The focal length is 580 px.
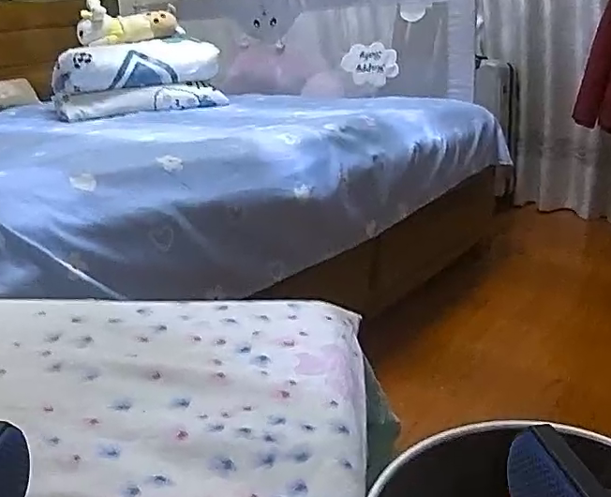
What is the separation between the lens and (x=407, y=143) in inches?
54.14

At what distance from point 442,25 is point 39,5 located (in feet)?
6.421

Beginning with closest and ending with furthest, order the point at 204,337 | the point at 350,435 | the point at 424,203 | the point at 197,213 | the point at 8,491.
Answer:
the point at 8,491 → the point at 350,435 → the point at 204,337 → the point at 197,213 → the point at 424,203

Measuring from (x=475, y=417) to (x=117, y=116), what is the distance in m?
1.404

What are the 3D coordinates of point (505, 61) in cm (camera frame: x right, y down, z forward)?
(91.5, -84.4, 242.2)

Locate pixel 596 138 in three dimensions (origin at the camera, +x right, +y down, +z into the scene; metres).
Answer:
(1.282, -0.483, 2.283)

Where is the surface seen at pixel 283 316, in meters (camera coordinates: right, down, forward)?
(-0.018, 0.055, 0.470)

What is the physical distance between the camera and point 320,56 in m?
2.230

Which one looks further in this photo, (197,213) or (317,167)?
(317,167)

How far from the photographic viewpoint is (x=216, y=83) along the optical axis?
2.501 m

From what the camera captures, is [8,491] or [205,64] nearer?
[8,491]

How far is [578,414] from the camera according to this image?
1095 mm

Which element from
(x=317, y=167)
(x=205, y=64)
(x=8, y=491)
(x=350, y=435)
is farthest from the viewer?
(x=205, y=64)

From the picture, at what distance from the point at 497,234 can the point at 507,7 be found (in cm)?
105.5

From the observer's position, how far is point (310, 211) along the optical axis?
41.68 inches

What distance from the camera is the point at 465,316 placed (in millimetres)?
1535

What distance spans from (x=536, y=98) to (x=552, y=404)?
5.511 ft

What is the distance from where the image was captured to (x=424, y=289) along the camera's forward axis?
5.587ft

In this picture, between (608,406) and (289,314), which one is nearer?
(289,314)

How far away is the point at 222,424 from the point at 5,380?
173 mm

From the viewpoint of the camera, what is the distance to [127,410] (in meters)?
0.343

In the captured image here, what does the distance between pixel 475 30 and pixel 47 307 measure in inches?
69.77

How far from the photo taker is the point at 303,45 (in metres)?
2.264
